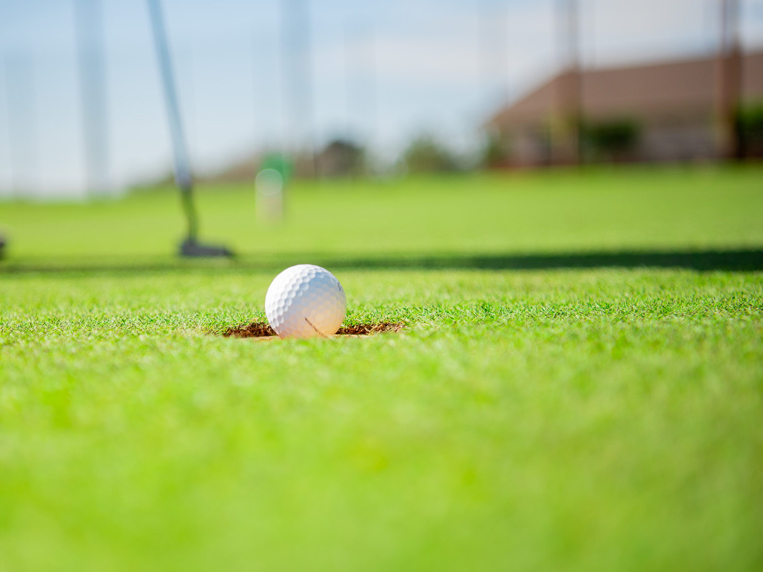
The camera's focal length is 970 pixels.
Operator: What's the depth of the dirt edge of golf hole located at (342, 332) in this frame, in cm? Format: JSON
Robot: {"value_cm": 54}
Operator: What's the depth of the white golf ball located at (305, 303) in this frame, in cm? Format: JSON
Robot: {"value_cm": 51}
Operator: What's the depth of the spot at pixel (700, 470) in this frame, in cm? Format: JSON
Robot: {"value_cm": 32}
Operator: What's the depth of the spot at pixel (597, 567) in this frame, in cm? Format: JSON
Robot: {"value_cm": 29}
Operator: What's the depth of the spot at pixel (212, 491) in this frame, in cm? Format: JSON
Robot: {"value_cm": 32}
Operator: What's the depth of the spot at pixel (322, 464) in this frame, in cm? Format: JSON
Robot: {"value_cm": 33}
